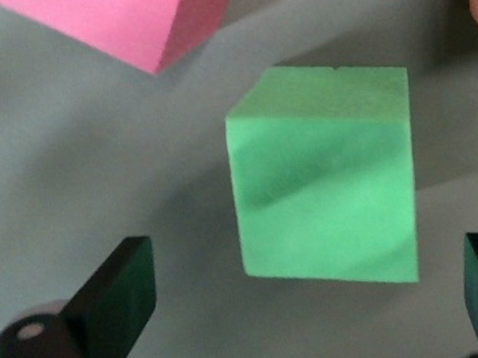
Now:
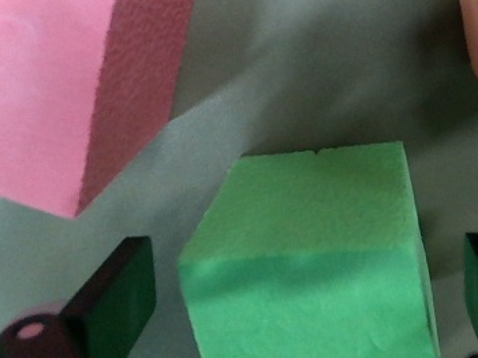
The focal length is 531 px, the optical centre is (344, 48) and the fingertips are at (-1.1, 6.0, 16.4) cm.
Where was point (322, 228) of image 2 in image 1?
[339, 108]
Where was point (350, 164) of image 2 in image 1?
[363, 77]
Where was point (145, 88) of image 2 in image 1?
out of view
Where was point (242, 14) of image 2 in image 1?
out of view
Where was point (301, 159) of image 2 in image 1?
[322, 71]
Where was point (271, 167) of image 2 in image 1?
[298, 73]
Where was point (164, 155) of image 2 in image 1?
[212, 56]
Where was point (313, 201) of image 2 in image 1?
[332, 94]
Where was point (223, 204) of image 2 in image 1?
[260, 90]
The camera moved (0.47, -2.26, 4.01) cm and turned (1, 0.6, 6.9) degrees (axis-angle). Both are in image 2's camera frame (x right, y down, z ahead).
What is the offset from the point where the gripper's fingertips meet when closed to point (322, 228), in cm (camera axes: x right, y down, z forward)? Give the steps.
Same point in image 1: (339, 108)
Lens distortion: small
Corrected for the turn = (339, 108) rotated by (-1, -0.6, -6.9) degrees = (341, 118)
Parallax in y = 118 - 228 = -110 px
Pixels from centre = 118 - 48 = 70 px
Depth = (focal length × move down - pixels from centre × move ahead) / parallax = (531 × (-2.26) - 70 × 4.01) / (-110) = (-1200.06 - 280.7) / (-110) = -1480.76 / (-110) = 13.5 cm
Right of the camera = (x - centre x) × depth / focal length = (322 - 344) × 13.5 / 531 = -0.6 cm
Down from the camera = (y - centre y) × depth / focal length = (228 - 48) × 13.5 / 531 = 4.6 cm
Offset = (right, down, depth) - fingertips = (-0.6, 4.6, 13.5) - (-1.1, 6.0, 16.4) = (0.5, -1.4, -2.9) cm
Between the fingers? maybe
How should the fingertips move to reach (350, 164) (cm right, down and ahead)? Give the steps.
Same point in image 1: (363, 77)
Lens distortion: small
Corrected for the turn = (363, 77) rotated by (-1, -0.6, -6.9) degrees = (361, 84)
Parallax in y = 84 - 164 = -80 px
Pixels from centre = 84 - 48 = 36 px
Depth = (focal length × move down - pixels from centre × move ahead) / parallax = (531 × (-2.26) - 36 × 4.01) / (-80) = (-1200.06 - 144.36) / (-80) = -1344.42 / (-80) = 16.8 cm
Right of the camera = (x - centre x) × depth / focal length = (350 - 344) × 16.8 / 531 = 0.2 cm
Down from the camera = (y - centre y) × depth / focal length = (164 - 48) × 16.8 / 531 = 3.7 cm
Offset = (right, down, depth) - fingertips = (0.2, 3.7, 16.8) - (-1.1, 6.0, 16.4) = (1.3, -2.3, 0.4) cm
Between the fingers? no
